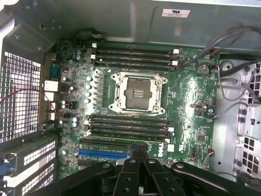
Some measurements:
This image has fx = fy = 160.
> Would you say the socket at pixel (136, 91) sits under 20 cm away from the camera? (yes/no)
no
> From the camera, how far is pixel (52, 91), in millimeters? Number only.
274
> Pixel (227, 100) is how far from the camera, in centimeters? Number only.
27.6
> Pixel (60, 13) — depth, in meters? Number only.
0.208
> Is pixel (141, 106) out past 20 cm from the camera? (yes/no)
yes
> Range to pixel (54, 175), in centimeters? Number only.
29.3
